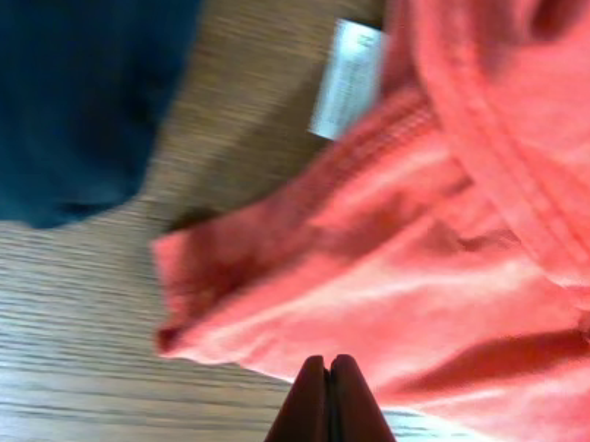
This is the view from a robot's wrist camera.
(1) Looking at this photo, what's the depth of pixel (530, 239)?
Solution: 137mm
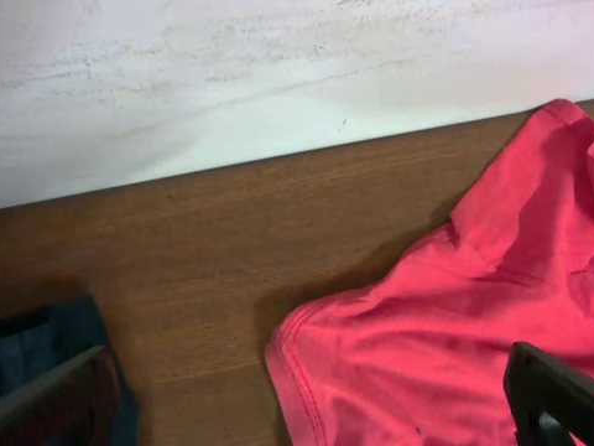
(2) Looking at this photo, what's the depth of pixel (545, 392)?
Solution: 77mm
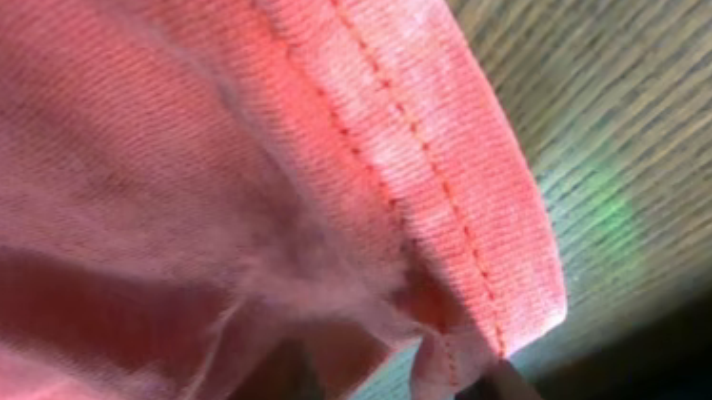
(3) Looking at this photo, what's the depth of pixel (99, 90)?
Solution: 67mm
